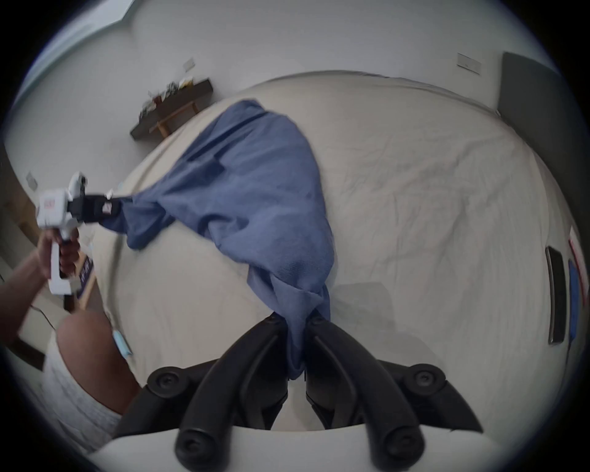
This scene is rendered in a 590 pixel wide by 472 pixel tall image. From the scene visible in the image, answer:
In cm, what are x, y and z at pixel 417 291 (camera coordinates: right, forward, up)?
(10.3, 11.8, -4.6)

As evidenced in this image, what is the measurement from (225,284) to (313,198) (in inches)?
5.07

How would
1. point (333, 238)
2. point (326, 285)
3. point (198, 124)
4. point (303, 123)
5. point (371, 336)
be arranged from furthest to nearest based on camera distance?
1. point (198, 124)
2. point (303, 123)
3. point (333, 238)
4. point (326, 285)
5. point (371, 336)

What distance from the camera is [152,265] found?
20.3 centimetres

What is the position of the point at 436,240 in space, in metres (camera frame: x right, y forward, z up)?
(0.139, 0.135, -0.004)

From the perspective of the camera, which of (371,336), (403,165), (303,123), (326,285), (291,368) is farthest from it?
(303,123)

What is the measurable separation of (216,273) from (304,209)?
114 mm

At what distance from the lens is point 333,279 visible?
143mm

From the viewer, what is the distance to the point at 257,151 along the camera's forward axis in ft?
0.870

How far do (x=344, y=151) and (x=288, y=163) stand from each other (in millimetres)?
90

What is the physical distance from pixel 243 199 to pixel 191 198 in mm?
94

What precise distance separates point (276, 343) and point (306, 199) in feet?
0.461

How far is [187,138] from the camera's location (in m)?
0.542

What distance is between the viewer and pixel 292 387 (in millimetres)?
101

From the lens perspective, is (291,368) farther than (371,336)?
No

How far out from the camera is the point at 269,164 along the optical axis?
237mm

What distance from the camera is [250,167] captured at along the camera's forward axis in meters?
0.244

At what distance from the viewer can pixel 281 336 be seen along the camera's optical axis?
0.081 m

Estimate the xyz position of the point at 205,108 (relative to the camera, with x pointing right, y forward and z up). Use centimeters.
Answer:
(-86.7, 126.3, 124.9)

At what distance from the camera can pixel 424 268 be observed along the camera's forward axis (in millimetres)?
126

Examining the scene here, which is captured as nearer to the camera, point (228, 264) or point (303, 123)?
point (228, 264)

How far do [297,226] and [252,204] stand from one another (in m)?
0.077
